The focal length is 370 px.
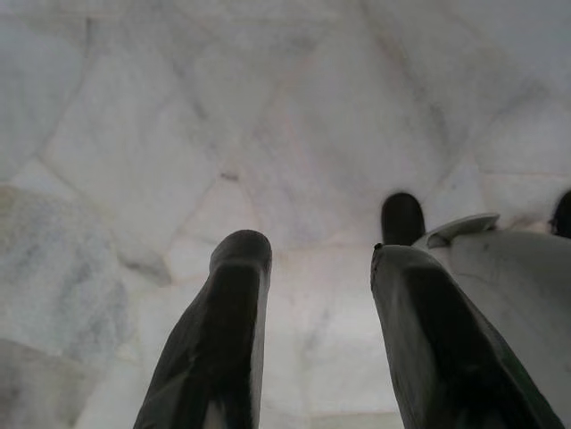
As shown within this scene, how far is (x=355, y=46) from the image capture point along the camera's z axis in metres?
0.619

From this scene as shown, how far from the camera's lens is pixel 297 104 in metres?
0.641

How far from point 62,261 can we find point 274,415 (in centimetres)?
52.6

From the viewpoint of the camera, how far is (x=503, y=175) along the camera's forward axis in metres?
0.610

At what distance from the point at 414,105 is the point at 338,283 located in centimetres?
33.7

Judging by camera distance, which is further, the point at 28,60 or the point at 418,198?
the point at 28,60

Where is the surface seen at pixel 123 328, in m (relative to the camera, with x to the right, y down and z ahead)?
(-0.335, 0.233, 0.733)

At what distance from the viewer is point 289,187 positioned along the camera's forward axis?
65.7cm

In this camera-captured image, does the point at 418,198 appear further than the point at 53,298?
No

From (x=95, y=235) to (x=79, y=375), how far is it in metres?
0.314

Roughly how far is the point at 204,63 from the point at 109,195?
31.2 centimetres

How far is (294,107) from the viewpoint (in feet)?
2.105

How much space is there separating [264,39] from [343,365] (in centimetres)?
60.9

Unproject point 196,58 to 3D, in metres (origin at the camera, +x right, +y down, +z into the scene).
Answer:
(-0.167, -0.281, 0.656)

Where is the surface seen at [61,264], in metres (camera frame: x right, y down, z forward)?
(-0.465, 0.105, 0.737)

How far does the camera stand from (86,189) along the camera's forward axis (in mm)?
711

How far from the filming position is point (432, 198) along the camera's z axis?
24.65 inches

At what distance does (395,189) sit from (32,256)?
737mm

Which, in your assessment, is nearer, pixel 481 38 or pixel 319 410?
pixel 481 38

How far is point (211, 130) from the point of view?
665 mm

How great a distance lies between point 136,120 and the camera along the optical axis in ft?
2.241
